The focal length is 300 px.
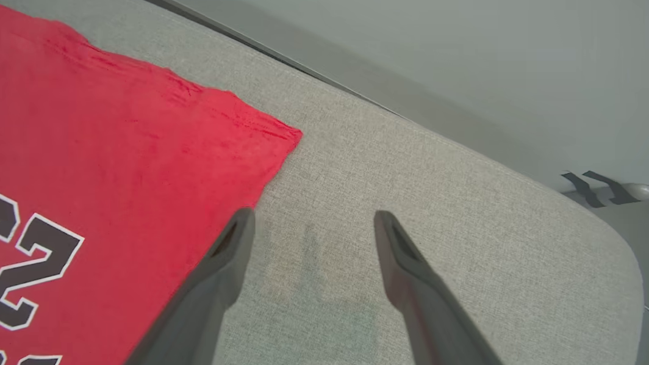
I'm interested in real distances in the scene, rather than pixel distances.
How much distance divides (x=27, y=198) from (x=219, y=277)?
9.03 inches

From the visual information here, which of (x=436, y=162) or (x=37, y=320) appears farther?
(x=436, y=162)

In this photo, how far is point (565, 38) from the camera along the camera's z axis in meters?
0.323

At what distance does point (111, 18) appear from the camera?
25.4 cm

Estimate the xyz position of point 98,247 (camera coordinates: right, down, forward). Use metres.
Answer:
(-0.166, 0.048, 0.205)

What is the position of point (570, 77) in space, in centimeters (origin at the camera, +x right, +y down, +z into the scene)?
(28.7, -12.3, 36.5)

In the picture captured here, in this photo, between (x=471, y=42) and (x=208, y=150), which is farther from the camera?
(x=471, y=42)

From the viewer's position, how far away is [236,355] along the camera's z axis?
0.696 ft

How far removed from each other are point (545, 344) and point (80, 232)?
394 mm

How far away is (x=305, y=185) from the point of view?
250 millimetres

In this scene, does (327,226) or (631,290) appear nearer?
(327,226)

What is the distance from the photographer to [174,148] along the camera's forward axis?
233mm

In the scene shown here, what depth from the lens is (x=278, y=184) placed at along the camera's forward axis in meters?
0.245

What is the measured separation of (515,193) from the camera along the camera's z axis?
0.302 meters

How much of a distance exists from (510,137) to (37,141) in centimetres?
60.6

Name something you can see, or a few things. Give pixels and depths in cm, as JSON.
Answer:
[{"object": "plain pale wall", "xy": [400, 32], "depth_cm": 40.7}]

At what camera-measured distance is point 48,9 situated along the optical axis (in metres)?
0.241

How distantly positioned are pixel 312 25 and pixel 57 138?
1.229 feet
